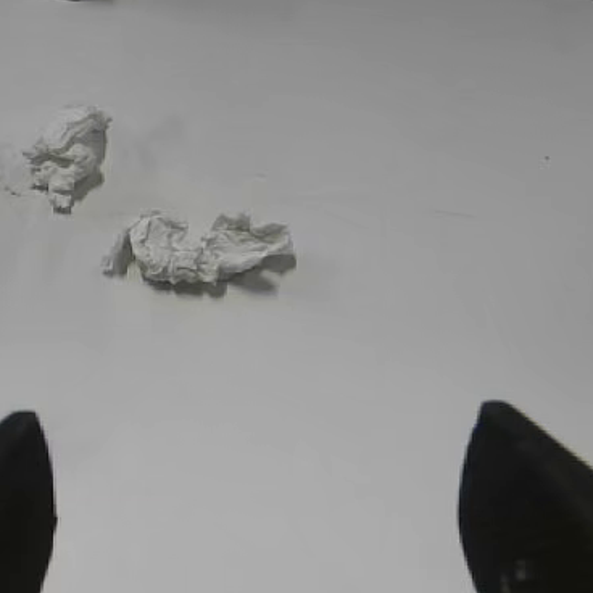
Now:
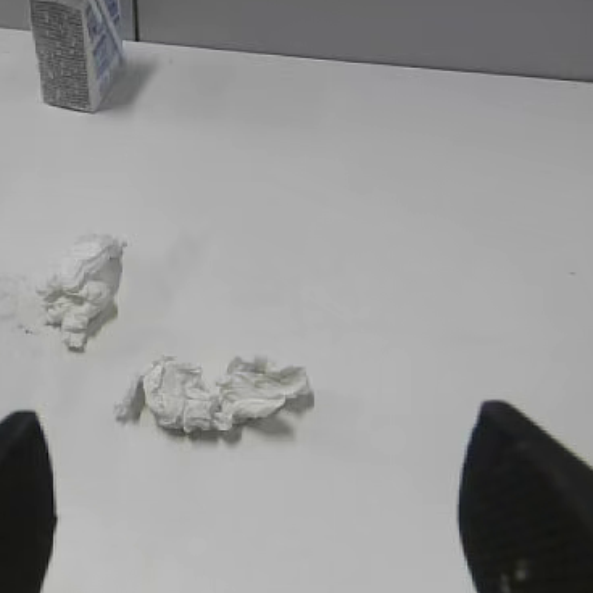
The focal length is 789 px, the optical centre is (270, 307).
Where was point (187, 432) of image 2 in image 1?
[173, 284]
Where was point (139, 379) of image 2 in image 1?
[126, 233]
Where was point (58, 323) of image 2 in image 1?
[45, 186]
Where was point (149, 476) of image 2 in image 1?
[136, 322]
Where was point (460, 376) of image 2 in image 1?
[436, 244]
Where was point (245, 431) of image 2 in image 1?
[229, 286]
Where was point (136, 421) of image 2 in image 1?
[122, 276]
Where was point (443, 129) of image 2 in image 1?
[423, 28]
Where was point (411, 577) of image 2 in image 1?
[387, 413]
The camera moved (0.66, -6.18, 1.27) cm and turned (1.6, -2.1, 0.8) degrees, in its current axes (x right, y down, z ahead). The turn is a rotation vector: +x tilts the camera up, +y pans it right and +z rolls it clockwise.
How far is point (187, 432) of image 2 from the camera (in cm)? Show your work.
In image 1: (173, 284)
Lens distortion: small
With the camera's turn undone = (173, 284) rotated by (-1.6, 2.1, -0.8) degrees = (202, 307)
Disparity in y = 307 - 432 = -125 px
Pixels from centre = 307 - 307 = 0 px
Depth = (focal length * move down - pixels from centre * move ahead) / disparity = (789 * (-6.18) - 0 * 1.27) / (-125) = (-4876.02 - 0) / (-125) = -4876.02 / (-125) = 39.0 cm
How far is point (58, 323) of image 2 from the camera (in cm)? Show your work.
In image 1: (45, 186)
Lens distortion: small
With the camera's turn undone = (45, 186) rotated by (-1.6, 2.1, -0.8) degrees = (75, 212)
Disparity in y = 212 - 323 = -111 px
Pixels from centre = 212 - 307 = -95 px
Depth = (focal length * move down - pixels from centre * move ahead) / disparity = (789 * (-6.18) - (-95) * 1.27) / (-111) = (-4876.02 - (-120.65)) / (-111) = -4755.37 / (-111) = 42.8 cm
